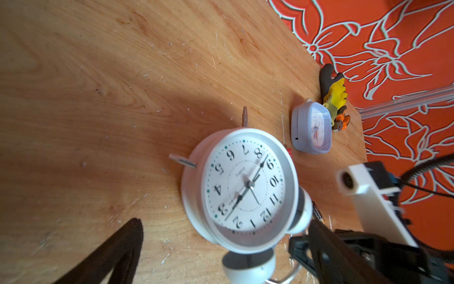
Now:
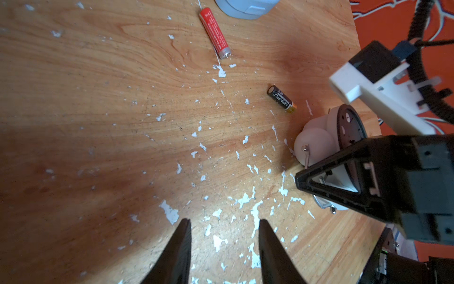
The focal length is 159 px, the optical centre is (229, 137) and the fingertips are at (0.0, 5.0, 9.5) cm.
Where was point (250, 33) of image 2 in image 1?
[303, 160]
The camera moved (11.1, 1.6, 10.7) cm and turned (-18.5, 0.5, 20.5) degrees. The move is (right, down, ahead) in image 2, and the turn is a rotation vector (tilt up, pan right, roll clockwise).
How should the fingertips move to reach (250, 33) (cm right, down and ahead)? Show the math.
Match in image 1: (303, 160)
Lens distortion: small
Corrected for the turn = (303, 160) rotated by (18.5, -0.5, -20.5) degrees = (298, 81)
Disparity in x = 298 - 250 = 48 px
Pixels from centre = 298 - 229 = 69 px
Depth = (focal length * move right - pixels from centre * move ahead) / disparity = (159 * 11.1 - 69 * 10.7) / 48 = (1764.9 - 738.3) / 48 = 1026.6 / 48 = 21.4 cm
Right of the camera ~ 2.7 cm
Down from the camera ~ -13.1 cm
Offset = (right, down, depth) - fingertips = (2.7, -13.1, 21.4) - (0.0, 5.0, 9.5) = (2.7, -18.1, 11.9) cm
If I closed now, would that point be between the fingertips? no
